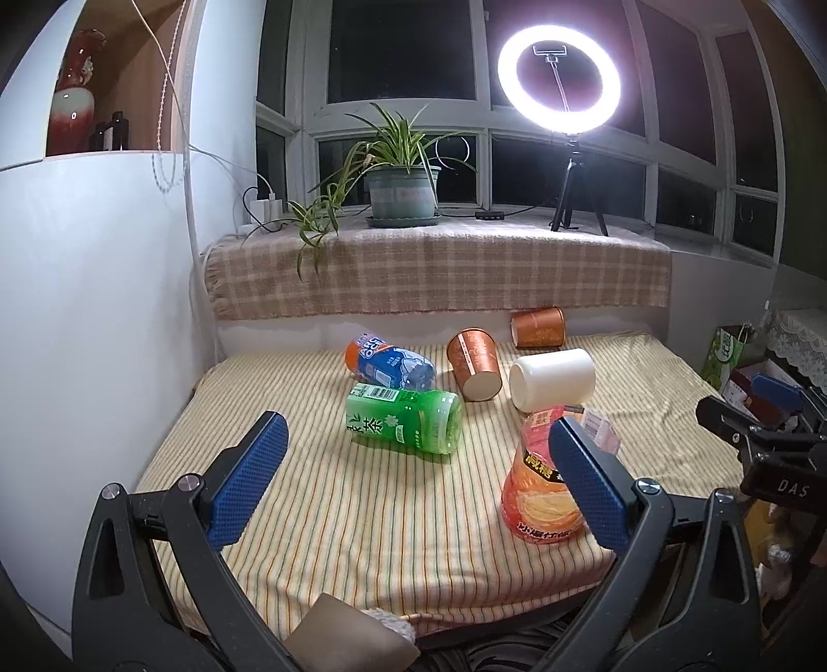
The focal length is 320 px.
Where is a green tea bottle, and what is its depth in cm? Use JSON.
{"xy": [426, 421], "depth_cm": 30.1}
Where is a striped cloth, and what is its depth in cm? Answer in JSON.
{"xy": [446, 266], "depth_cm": 51.4}
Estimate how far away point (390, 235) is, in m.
0.497
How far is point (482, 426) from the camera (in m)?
0.368
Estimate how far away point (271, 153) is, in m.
0.900
